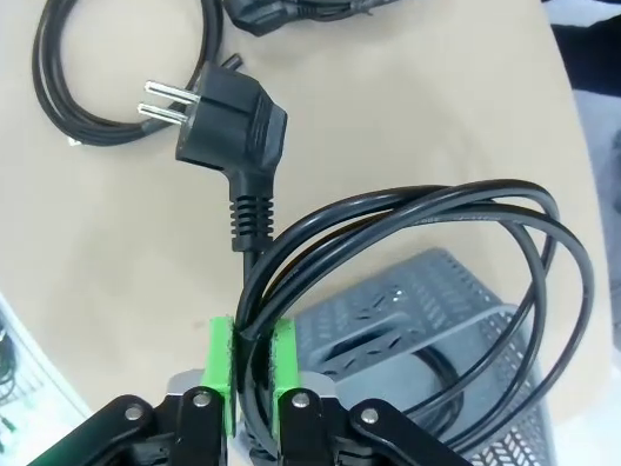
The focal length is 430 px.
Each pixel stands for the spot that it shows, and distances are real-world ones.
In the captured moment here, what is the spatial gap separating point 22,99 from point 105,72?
0.087 m

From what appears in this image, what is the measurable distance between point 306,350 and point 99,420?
0.818ft

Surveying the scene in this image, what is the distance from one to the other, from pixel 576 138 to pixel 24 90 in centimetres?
50.7

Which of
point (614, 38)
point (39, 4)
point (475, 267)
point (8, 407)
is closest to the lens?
point (39, 4)

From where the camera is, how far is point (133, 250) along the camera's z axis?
358 mm

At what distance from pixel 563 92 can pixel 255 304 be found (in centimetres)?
35.1

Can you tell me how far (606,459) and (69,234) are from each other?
168.3 centimetres

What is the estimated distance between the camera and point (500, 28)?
31.2 centimetres

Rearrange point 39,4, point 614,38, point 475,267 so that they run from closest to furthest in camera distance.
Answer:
point 39,4 → point 475,267 → point 614,38

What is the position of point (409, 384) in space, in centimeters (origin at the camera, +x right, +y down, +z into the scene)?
(10.3, 15.8, 42.0)

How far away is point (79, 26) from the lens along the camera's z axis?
291 mm

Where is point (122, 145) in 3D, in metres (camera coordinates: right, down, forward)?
(-0.156, -0.072, 0.327)

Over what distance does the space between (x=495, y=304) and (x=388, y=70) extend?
0.646ft

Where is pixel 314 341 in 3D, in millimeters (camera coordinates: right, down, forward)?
(3, 86, 330)

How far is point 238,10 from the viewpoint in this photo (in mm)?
270

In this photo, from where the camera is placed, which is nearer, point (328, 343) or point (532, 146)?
point (328, 343)

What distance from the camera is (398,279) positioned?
355mm

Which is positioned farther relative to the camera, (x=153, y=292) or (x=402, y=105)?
(x=153, y=292)

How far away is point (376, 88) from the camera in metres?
0.327

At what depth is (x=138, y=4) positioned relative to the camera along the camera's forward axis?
0.290 m

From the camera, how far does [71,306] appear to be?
373mm

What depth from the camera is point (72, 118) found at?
1.000 feet

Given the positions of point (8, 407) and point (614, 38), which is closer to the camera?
point (614, 38)
